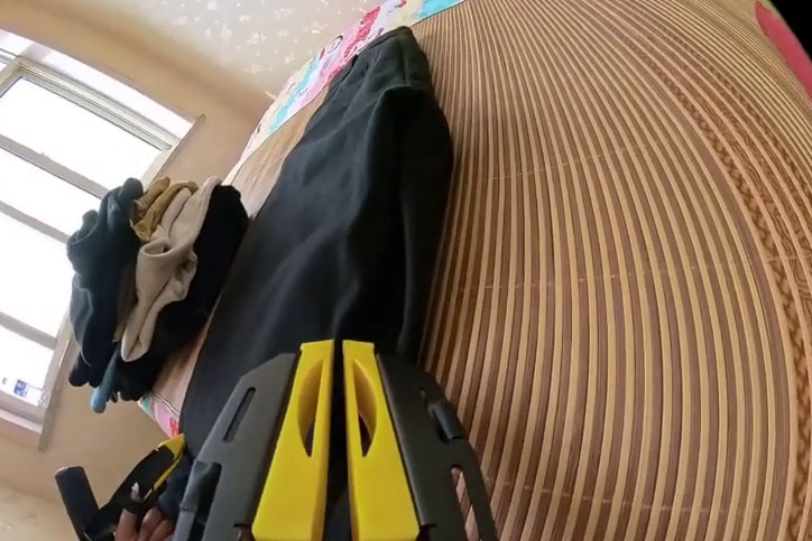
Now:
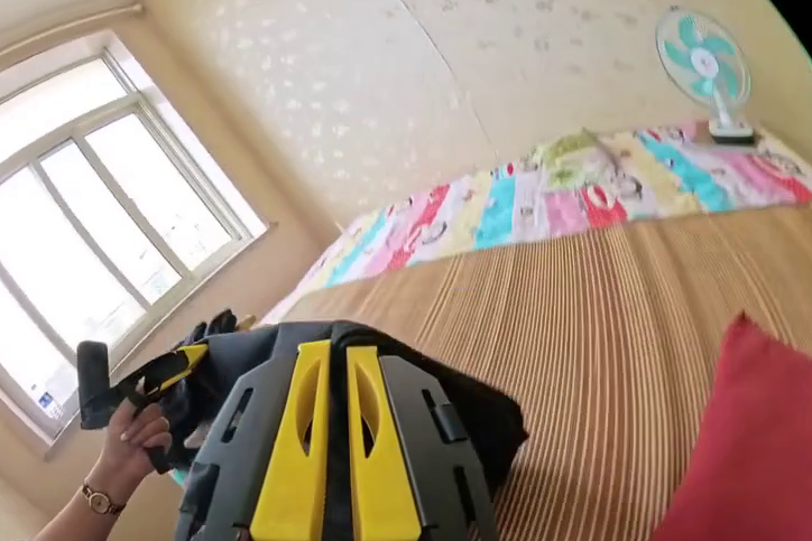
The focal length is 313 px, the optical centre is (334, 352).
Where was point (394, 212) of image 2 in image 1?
[325, 53]
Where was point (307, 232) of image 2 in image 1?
[237, 112]
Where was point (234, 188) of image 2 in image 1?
[146, 98]
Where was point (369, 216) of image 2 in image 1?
[300, 71]
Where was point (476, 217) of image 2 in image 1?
[415, 9]
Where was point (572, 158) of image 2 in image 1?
out of view
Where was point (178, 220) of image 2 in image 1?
[97, 153]
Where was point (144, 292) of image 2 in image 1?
hidden
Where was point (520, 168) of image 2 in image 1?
out of view
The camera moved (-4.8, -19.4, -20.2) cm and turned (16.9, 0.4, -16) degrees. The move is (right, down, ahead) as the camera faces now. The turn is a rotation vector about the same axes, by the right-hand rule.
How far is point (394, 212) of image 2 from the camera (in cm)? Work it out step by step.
Same point in image 1: (325, 53)
Lens distortion: too large to triangulate
Estimated depth ≈ 158.8 cm
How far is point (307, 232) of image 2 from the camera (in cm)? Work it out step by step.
Same point in image 1: (237, 112)
Lens distortion: too large to triangulate
Estimated depth ≈ 216.8 cm
